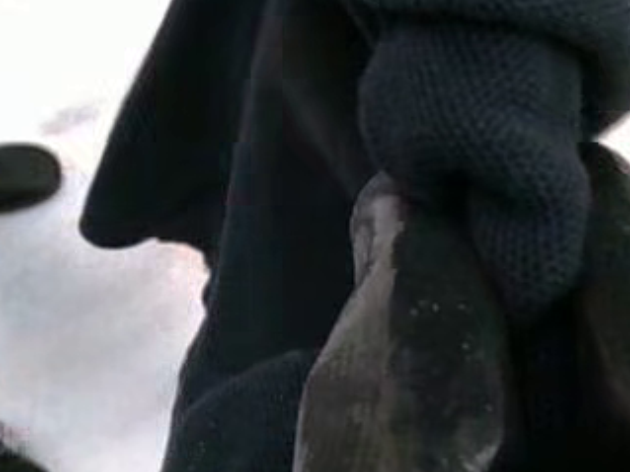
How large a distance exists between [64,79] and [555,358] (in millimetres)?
872

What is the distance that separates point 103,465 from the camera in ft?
2.499

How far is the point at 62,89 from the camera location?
865 mm

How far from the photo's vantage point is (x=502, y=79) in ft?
0.206

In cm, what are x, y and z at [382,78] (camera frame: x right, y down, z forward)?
(0.6, -1.4, 6.8)

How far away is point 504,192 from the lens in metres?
0.062

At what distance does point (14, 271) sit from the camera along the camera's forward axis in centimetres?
78.3

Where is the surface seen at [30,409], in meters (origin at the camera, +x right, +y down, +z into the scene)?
(-0.256, 0.158, 0.759)

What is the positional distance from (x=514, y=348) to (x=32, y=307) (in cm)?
77.1

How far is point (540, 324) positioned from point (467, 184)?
13 mm

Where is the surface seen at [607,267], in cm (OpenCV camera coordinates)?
(2.3, 0.2, 6.0)

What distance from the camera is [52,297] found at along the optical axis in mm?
784

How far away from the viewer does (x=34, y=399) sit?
0.762 m

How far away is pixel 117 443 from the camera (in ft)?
2.520

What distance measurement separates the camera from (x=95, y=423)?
76.7cm

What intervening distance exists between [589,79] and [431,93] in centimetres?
1.5
